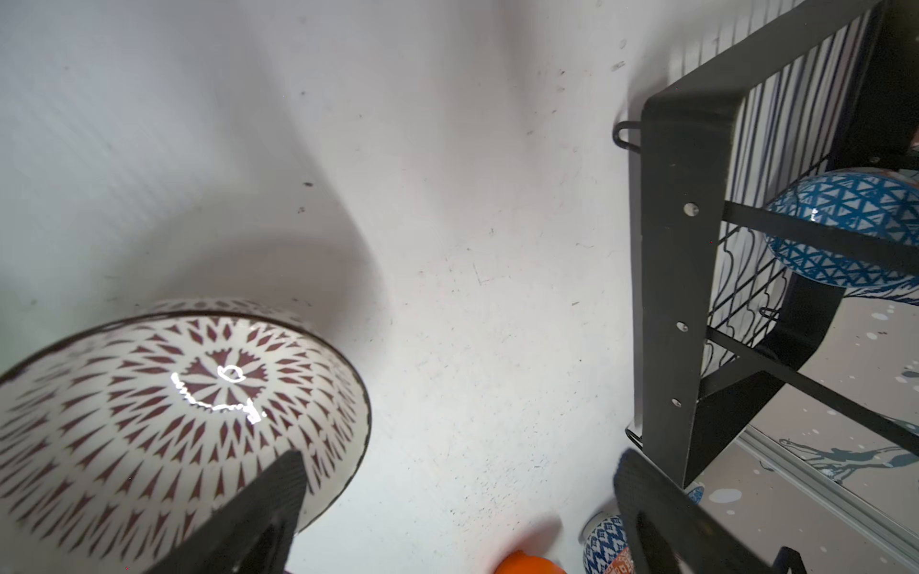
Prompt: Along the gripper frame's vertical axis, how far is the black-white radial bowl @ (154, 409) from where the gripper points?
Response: Down: 0.8 inches.

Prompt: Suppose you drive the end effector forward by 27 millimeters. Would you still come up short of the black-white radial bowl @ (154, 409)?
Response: Yep.

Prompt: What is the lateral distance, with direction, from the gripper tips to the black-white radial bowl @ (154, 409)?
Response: Left: 5.1 inches.

